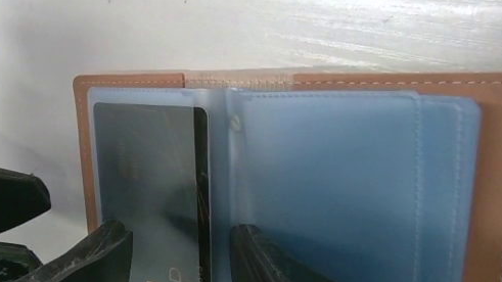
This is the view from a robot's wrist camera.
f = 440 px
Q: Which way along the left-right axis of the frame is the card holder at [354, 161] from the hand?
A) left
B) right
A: B) right
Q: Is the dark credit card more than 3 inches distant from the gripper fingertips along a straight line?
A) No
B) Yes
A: A) No
